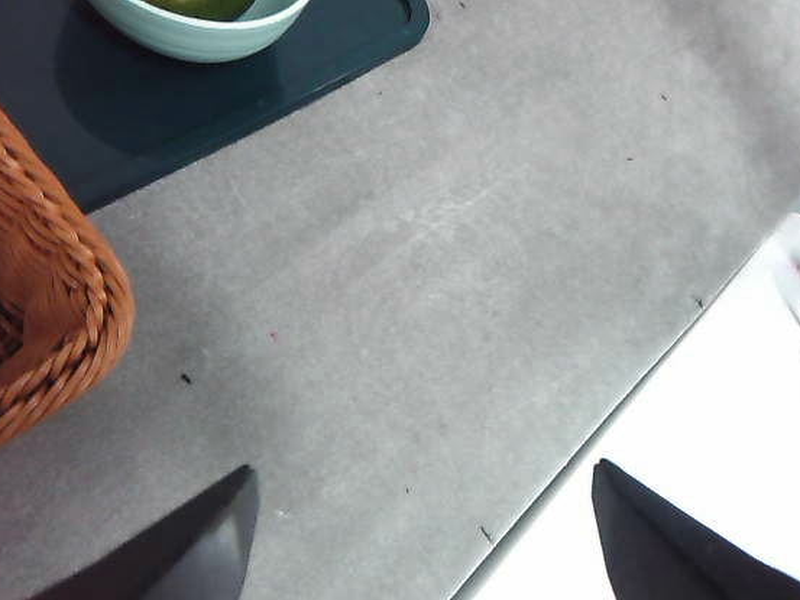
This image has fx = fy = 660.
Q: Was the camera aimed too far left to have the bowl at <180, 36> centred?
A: no
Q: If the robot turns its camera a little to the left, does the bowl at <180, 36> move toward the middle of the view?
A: yes
